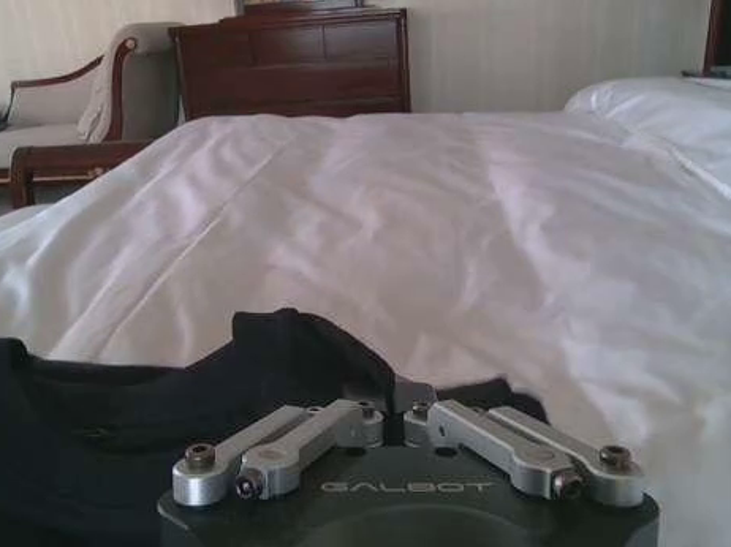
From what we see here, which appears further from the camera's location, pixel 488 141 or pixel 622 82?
pixel 622 82

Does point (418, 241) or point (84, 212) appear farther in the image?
point (84, 212)

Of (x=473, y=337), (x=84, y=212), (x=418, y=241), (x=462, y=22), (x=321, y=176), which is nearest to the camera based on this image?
(x=473, y=337)

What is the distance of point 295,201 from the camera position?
35.33 inches

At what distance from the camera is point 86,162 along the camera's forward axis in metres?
1.597

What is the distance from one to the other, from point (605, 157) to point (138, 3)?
322.5 centimetres

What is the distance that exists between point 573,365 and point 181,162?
3.110ft

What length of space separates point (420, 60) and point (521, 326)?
3122mm

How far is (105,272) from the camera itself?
69.6 cm

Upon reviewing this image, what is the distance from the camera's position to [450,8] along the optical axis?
3.300 meters

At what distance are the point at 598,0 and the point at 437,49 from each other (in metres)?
0.875

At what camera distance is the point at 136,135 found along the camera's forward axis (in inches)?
120.67

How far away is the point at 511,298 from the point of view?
59.8 cm

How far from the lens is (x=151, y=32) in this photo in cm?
286.8

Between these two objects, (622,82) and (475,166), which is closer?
(475,166)

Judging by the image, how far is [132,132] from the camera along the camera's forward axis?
3.025 meters

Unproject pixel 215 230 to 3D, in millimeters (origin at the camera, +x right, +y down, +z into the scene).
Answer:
(-190, -56, 782)

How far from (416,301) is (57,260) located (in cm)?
44.4

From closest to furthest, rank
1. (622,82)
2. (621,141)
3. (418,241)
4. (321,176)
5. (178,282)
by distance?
(178,282) < (418,241) < (321,176) < (621,141) < (622,82)

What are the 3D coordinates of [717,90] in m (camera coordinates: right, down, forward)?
(0.645, -0.336, 1.127)

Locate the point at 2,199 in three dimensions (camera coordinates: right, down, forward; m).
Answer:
(-2.081, -0.422, 3.481)

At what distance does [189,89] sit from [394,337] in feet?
9.489

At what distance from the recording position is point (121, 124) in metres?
2.938
